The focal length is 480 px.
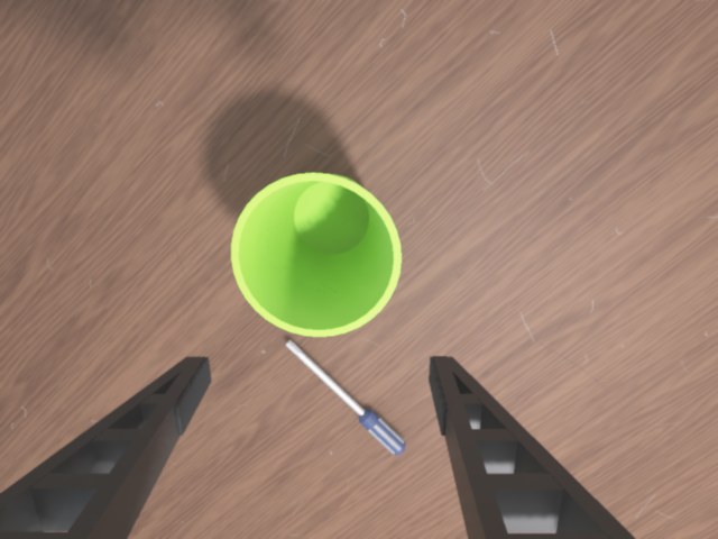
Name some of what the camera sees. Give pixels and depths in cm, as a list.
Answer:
- cup [315,254]: 28.2 cm
- screwdriver [365,414]: 31.5 cm

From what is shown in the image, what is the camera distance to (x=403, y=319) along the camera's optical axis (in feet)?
0.995

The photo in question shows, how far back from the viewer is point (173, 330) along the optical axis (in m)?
0.310

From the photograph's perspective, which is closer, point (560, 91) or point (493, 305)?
point (560, 91)

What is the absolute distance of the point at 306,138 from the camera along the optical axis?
0.887 feet

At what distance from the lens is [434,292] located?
11.70 inches

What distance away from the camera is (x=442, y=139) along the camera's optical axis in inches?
10.58

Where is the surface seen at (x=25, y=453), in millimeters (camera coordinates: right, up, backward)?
(-240, -132, -343)

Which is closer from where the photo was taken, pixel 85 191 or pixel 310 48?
pixel 310 48

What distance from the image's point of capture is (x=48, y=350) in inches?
12.46

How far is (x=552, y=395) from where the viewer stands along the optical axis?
1.042 ft

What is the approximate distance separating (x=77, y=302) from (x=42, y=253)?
37 millimetres

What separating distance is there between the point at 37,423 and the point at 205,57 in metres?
0.276

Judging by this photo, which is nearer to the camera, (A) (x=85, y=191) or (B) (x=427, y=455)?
(A) (x=85, y=191)

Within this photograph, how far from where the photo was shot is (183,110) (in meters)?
0.267

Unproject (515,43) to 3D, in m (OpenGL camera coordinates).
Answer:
(0.083, 0.120, -0.253)

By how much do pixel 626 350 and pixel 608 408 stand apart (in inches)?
1.70

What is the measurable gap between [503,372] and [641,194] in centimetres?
13.6
